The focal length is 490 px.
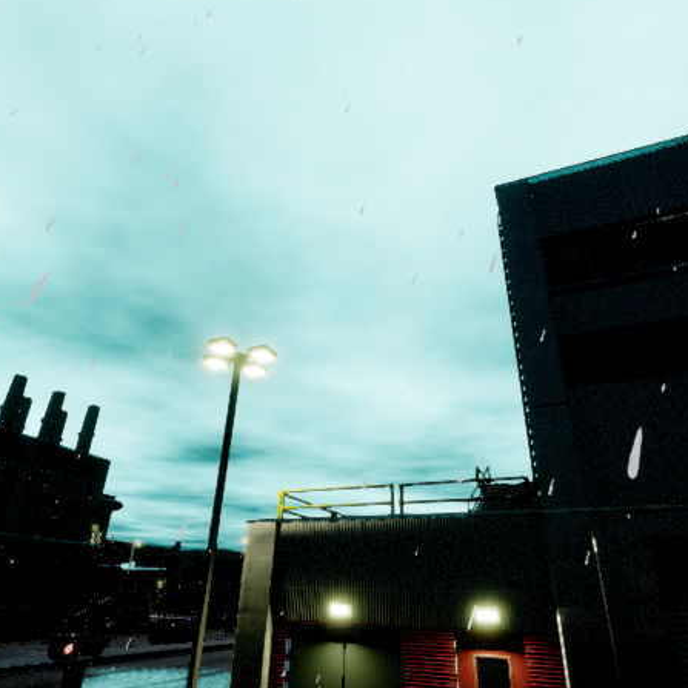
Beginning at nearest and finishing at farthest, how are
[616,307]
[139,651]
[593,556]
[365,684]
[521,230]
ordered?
[593,556]
[365,684]
[616,307]
[521,230]
[139,651]

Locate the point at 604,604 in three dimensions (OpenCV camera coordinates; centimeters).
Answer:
(536, 536, 1003)

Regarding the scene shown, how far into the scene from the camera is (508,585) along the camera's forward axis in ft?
36.2

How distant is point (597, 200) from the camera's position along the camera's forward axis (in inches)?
566

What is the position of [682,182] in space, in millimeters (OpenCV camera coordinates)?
(9396, -4476, 13543)

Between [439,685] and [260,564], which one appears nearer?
[439,685]

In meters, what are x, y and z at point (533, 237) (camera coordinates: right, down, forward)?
(5.59, -3.13, 14.46)

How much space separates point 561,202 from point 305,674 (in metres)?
14.8

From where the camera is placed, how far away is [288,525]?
13.9 meters

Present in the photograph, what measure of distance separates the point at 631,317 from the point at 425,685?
10081 mm

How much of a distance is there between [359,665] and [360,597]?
1.44 meters

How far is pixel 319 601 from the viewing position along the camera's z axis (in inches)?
496

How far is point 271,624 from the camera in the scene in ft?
42.0

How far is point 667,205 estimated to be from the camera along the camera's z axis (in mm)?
13438

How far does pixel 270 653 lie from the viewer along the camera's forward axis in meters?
12.5

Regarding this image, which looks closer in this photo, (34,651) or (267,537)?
(267,537)

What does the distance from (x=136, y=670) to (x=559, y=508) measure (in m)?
22.4

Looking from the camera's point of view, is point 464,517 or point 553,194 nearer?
point 464,517

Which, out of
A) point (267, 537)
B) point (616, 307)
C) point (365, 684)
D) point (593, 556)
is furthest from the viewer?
point (267, 537)

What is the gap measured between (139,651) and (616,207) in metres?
32.3

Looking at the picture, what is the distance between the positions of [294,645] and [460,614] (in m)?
4.39

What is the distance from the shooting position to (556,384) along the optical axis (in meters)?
12.3

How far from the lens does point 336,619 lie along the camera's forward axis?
1224 centimetres
